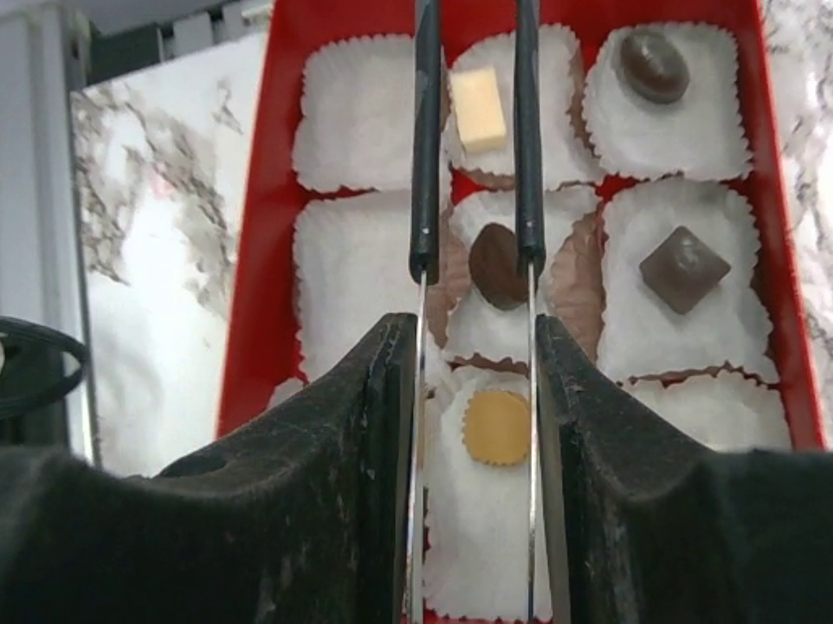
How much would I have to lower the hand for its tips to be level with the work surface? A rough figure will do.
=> about 15cm
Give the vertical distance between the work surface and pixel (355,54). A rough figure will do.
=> about 2cm
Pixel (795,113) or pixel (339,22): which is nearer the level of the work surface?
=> pixel (795,113)
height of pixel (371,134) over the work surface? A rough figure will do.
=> about 2cm
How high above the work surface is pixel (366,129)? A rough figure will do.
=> about 2cm
